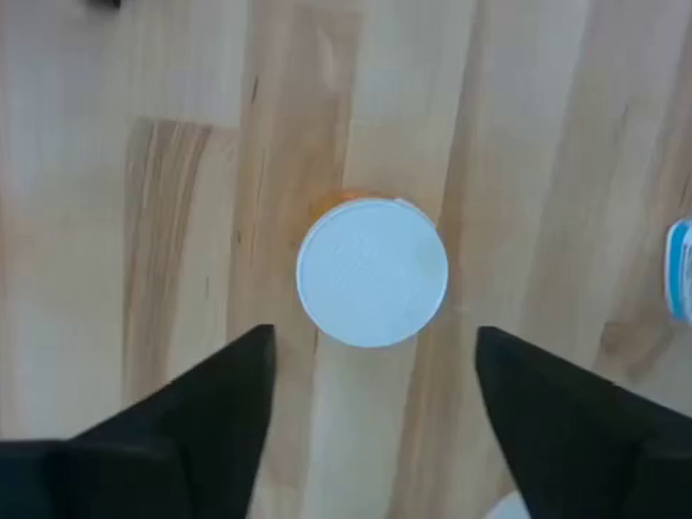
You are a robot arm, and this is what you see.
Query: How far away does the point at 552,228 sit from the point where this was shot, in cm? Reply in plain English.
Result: The distance between the lens and the point at 552,228 is 20.3 cm.
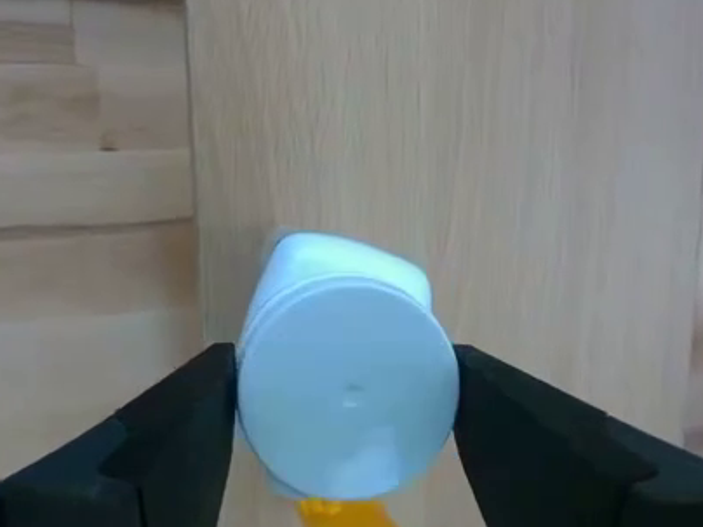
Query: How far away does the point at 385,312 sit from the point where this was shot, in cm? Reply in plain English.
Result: The distance between the lens and the point at 385,312 is 9.2 cm.
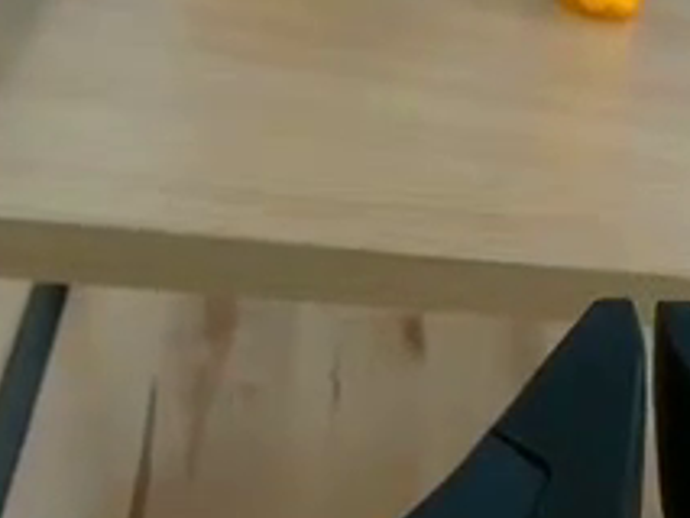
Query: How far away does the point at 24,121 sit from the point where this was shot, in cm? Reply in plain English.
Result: The distance between the lens and the point at 24,121 is 18.5 cm.
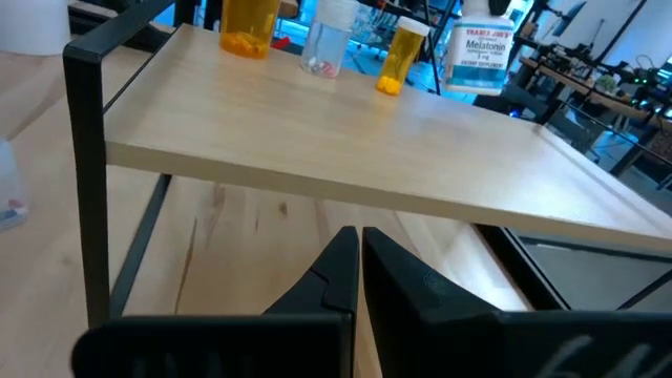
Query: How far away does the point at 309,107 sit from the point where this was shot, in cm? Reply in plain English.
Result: The distance between the lens and the point at 309,107 is 22.3 cm.
